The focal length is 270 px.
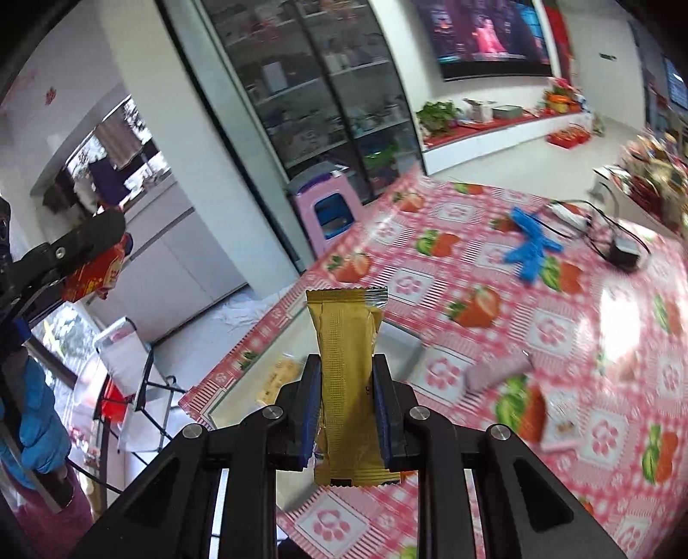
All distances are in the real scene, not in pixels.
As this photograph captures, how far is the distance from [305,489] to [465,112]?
2466 millimetres

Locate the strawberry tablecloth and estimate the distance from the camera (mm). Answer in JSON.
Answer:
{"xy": [495, 344], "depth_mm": 310}

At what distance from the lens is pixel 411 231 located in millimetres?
530

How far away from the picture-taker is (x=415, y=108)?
1.580m

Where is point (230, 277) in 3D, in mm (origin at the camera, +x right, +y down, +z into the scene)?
(-681, -94, 1441)

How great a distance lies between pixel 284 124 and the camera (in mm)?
1256

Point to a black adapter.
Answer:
(626, 252)

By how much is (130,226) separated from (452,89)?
240.6 centimetres

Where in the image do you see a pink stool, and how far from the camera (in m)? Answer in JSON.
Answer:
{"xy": [330, 211], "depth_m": 1.354}

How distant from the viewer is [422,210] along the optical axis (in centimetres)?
57.4

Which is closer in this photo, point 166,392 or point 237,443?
point 237,443

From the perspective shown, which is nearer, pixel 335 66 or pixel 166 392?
pixel 166 392

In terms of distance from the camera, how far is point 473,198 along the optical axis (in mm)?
542

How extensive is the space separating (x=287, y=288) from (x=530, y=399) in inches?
53.06

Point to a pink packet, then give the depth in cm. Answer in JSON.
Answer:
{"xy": [495, 374], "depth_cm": 28.2}

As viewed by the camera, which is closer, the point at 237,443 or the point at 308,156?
the point at 237,443

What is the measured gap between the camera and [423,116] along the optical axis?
1565 mm

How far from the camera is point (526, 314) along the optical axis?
12.43 inches

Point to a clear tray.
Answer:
[240, 400]

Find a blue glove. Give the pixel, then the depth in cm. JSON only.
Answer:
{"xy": [531, 250], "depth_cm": 36.4}

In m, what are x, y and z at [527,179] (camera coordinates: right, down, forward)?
(1.253, -0.800, 1.403)

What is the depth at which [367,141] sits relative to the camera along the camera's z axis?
1454 mm

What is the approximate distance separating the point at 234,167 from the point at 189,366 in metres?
1.070
